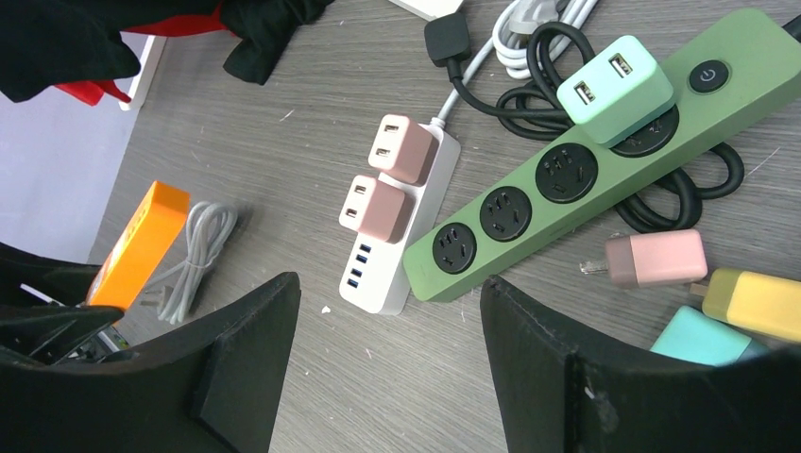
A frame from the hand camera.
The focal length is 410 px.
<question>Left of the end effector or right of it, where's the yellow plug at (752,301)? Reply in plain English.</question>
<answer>The lateral correction needed for the yellow plug at (752,301) is to the right.</answer>
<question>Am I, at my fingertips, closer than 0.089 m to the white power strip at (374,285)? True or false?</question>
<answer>false</answer>
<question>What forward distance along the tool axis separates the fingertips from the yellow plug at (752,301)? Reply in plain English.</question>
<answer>The approach-axis offset between the TCP and the yellow plug at (752,301) is 0.013 m.</answer>
